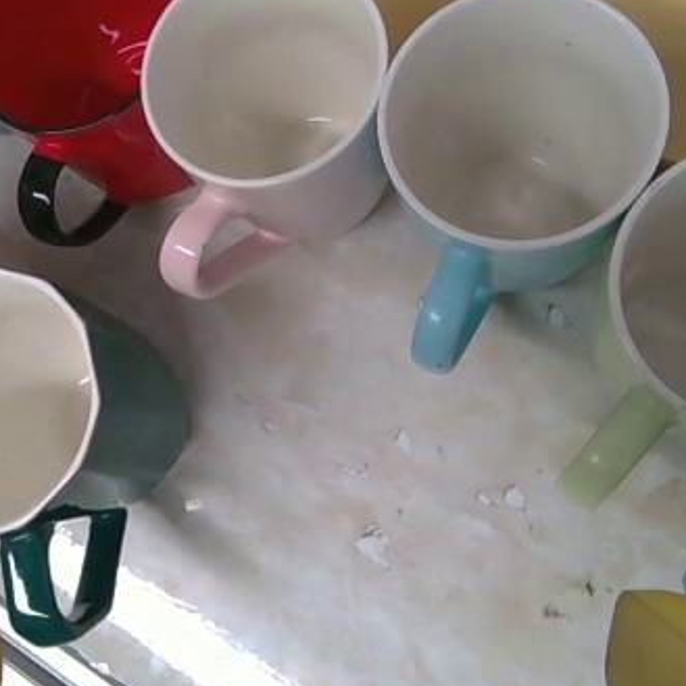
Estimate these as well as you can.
Reading the scene right to left like a line of text, which comes first, the white mug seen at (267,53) or the blue handle seen at (457,301)?

the blue handle

If I'm facing the camera, should I look to my left or right of the white mug to find the blue handle seen at (457,301)?

left

Which half of the photo should I crop off to keep the pink handle seen at (194,276), left or right?

right

Which side of the photo is the pink handle seen at (194,276) on, left or right?

left

